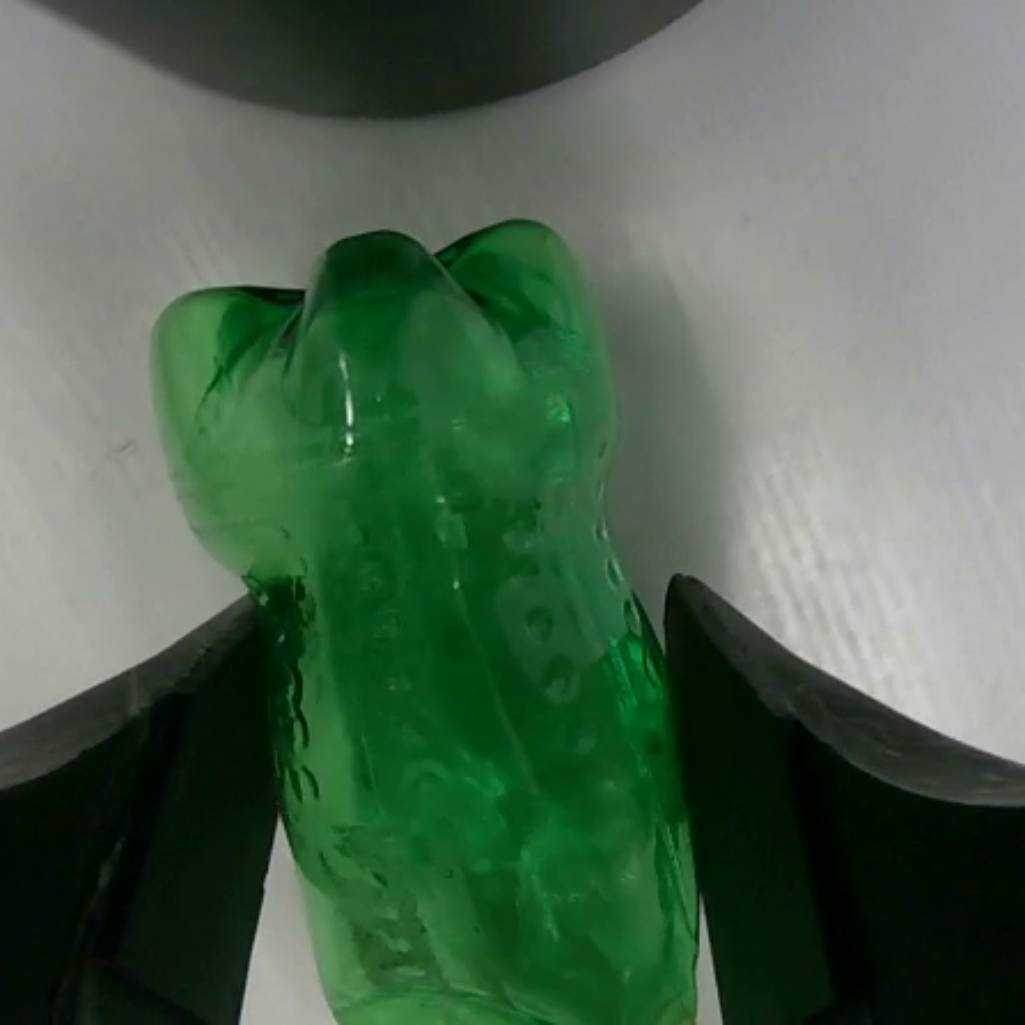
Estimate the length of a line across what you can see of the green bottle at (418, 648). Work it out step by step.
Real size: about 4.5 cm
Edges: (275, 675), (641, 608)
Size in the image = sqrt((641 - 275)^2 + (675 - 608)^2) = 372 px
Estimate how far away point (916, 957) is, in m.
0.045
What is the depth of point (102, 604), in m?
0.171
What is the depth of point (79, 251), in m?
0.160
